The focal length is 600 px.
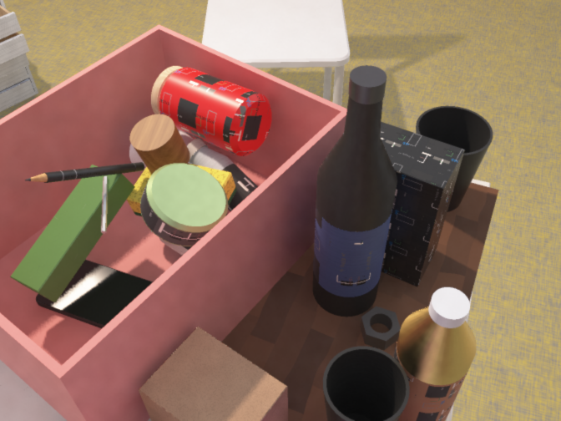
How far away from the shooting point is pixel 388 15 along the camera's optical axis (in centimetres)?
276.4

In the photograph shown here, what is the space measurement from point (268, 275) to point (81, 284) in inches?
8.70

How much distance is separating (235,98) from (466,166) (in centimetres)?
28.3

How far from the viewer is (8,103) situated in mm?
2323

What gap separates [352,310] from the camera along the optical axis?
67.6 cm

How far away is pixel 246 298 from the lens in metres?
0.67

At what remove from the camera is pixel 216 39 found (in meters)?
1.81

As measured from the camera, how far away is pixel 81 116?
746mm

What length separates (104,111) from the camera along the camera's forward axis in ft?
2.54

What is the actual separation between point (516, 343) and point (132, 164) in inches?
51.59

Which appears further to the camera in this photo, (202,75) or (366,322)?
(202,75)

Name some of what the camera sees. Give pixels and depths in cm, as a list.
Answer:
- jar (213,109): 68.3 cm
- pen (88,172): 62.4 cm
- bottle (436,355): 48.9 cm

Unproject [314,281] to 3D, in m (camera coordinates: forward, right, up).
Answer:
(0.685, 0.039, -0.081)

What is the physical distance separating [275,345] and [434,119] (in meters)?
0.35

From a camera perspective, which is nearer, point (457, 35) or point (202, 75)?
point (202, 75)

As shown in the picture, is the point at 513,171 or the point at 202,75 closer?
the point at 202,75

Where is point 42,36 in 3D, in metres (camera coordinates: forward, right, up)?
(2.686, -1.057, 0.774)

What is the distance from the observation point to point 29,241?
763 mm
